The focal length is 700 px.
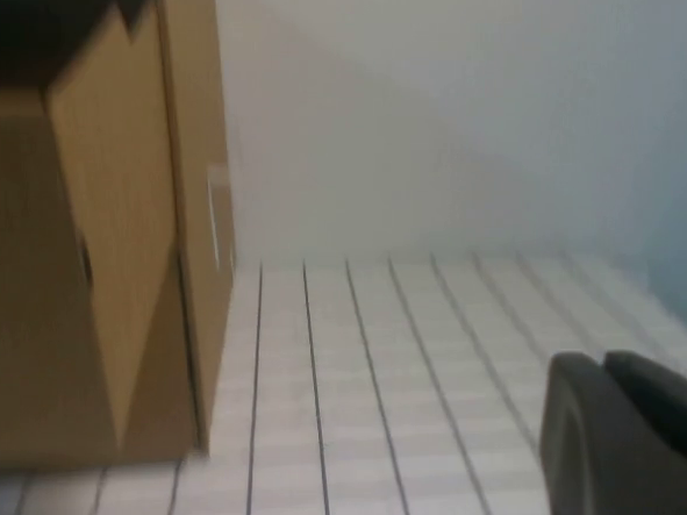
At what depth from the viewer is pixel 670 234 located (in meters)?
0.841

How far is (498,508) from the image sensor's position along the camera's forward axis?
0.428 meters

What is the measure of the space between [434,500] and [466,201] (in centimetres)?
44.6

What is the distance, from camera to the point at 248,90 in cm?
75.2

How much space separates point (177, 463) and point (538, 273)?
18.51 inches

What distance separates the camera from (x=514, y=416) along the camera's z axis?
52.1 centimetres

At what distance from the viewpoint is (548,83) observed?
76.2 centimetres

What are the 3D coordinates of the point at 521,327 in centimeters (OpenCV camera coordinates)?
(16.6, 6.5, 65.9)

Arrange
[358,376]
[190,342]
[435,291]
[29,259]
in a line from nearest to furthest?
1. [29,259]
2. [190,342]
3. [358,376]
4. [435,291]

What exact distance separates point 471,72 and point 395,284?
0.777ft

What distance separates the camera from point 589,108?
2.551 ft

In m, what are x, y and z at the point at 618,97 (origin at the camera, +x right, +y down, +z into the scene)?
(0.295, -0.172, 0.774)

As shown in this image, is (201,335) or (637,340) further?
(637,340)

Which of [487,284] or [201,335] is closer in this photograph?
[201,335]

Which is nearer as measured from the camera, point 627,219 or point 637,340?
point 637,340

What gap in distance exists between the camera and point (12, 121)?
0.217 m

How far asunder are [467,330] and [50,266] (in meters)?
0.467

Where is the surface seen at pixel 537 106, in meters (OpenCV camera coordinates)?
(0.209, -0.163, 0.772)

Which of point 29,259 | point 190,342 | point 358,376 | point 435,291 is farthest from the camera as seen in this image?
point 435,291

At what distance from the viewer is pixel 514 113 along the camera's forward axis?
2.540 feet

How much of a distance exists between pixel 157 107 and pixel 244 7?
366 mm

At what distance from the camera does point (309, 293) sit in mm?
739

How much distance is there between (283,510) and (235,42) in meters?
0.490
